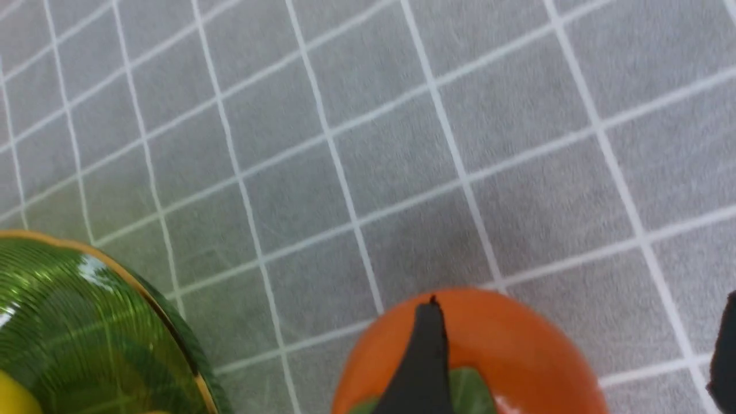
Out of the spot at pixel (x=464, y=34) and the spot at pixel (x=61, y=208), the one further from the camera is the spot at pixel (x=61, y=208).
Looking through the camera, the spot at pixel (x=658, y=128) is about 6.6 in away.
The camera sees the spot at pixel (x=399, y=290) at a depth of 7.9 in.
